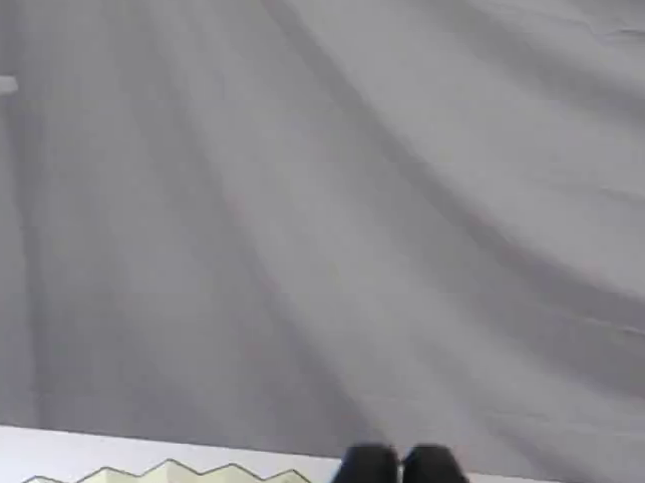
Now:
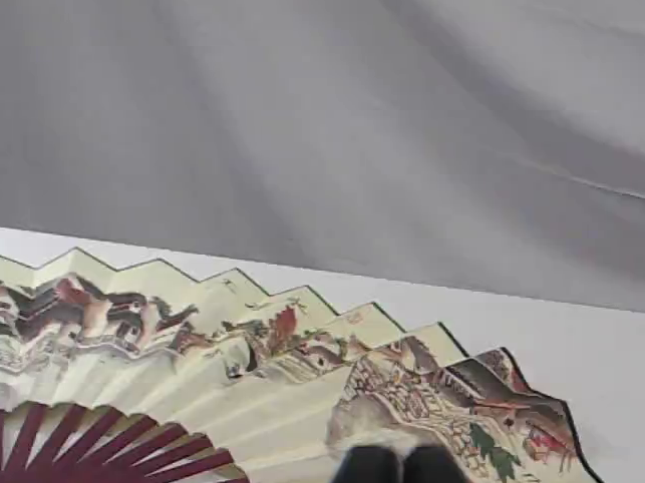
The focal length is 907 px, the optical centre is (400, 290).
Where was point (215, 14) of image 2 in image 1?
[264, 195]
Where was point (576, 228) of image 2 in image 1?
[589, 361]
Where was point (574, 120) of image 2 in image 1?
[580, 268]
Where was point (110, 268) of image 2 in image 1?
[195, 472]
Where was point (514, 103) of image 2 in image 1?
[526, 256]
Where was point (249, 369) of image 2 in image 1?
out of view
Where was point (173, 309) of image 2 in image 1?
out of view
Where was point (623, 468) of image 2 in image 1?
out of view
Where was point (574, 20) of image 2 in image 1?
[574, 185]
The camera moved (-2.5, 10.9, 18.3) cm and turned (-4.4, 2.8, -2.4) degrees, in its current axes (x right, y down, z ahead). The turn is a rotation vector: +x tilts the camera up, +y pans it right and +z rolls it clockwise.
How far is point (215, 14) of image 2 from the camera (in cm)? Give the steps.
Match in image 1: (264, 195)
Lens distortion: small
With the camera's turn undone = (264, 195) rotated by (4.4, -2.8, 2.4) degrees = (222, 116)
Shift in y = 116 - 14 = 102 px
Pixels from centre = 116 - 290 = -174 px
Depth = (focal length × move down - pixels from centre × move ahead) / shift = (907 × 10.9 - (-174) × 18.3) / 102 = (9886.3 - (-3184.2)) / 102 = 13070.5 / 102 = 128.1 cm
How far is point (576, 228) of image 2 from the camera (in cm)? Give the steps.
Match in image 1: (589, 361)
Lens distortion: small
With the camera's turn undone = (589, 361) rotated by (4.4, -2.8, 2.4) degrees = (541, 298)
Shift in y = 298 - 228 = 70 px
Pixels from centre = 298 - 290 = 8 px
Depth = (focal length × move down - pixels from centre × move ahead) / shift = (907 × 10.9 - 8 × 18.3) / 70 = (9886.3 - 146.4) / 70 = 9739.9 / 70 = 139.1 cm
